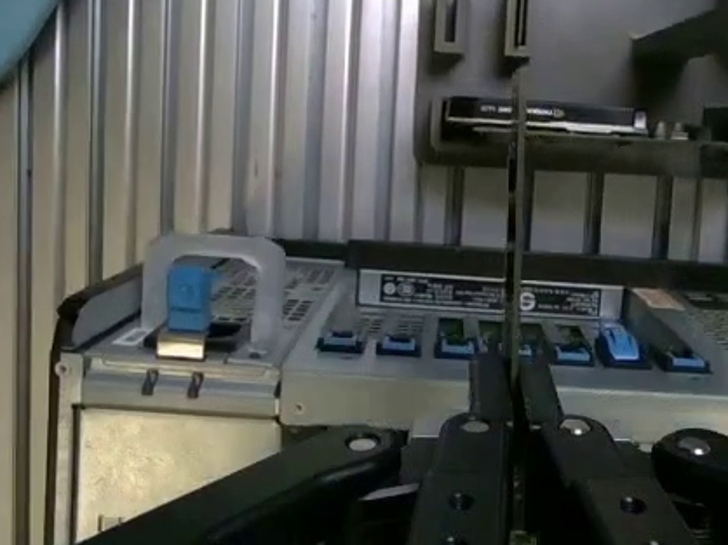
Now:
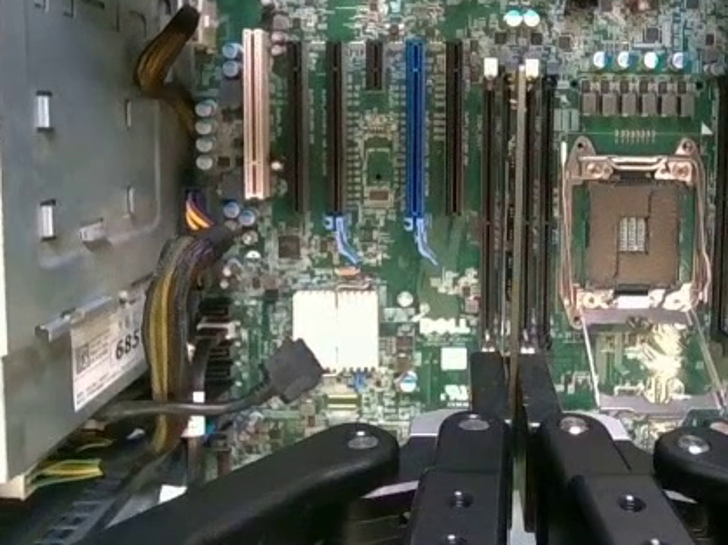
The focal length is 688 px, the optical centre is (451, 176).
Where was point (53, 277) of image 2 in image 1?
out of view
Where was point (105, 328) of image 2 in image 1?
out of view
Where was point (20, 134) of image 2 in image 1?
out of view
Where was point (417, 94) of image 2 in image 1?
hidden
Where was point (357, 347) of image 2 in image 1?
out of view
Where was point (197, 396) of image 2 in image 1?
out of view
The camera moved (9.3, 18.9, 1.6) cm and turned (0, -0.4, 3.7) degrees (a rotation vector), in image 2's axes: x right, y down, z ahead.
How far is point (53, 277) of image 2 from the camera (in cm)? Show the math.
Match in image 1: out of view, so can't triangulate
Depth ≈ 24.7 cm
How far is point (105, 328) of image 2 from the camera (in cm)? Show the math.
Match in image 1: out of view, so can't triangulate
Depth ≈ 28.9 cm
